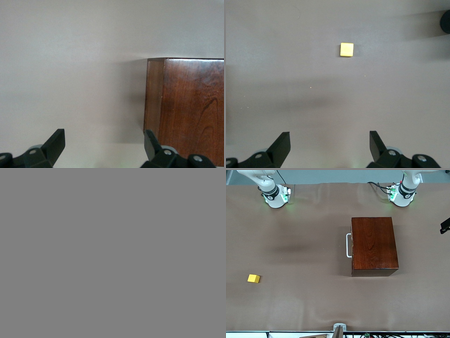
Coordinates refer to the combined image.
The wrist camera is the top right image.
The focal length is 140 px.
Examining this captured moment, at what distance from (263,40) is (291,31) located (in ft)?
0.426

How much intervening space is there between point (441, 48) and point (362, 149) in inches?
22.57

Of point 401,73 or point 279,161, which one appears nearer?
point 279,161

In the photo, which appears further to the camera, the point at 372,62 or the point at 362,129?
the point at 362,129

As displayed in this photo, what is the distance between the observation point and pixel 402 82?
1.963ft

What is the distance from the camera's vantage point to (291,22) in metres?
0.558

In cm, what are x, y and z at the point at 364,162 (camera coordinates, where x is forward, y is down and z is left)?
(67.8, 39.5, -13.1)

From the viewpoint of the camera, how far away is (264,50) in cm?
58.1

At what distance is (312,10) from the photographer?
21.59 inches

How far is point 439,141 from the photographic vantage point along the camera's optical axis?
648mm

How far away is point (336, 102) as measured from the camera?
61.9 centimetres

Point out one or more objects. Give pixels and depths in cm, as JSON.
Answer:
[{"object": "block", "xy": [347, 50], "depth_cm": 53.8}]

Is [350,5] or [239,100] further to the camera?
[239,100]

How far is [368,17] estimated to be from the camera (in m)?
0.551

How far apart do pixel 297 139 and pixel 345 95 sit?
0.321 m

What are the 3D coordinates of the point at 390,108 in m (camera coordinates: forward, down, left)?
(0.622, 0.113, -0.235)

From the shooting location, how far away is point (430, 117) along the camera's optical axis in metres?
0.626

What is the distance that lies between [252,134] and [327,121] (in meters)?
0.375
